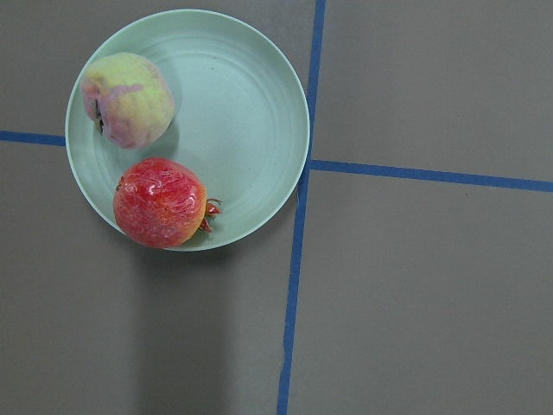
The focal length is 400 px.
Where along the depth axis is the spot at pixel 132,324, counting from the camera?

39.5 cm

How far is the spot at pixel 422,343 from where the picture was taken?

39.9 cm

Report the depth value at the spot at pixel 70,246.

39.8 cm

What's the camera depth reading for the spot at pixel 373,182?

40.7 cm

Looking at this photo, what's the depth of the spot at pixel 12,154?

40.2 cm

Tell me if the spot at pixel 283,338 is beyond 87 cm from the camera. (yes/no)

No

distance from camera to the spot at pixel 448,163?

40.9 cm

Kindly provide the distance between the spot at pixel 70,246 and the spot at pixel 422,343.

36.5 cm

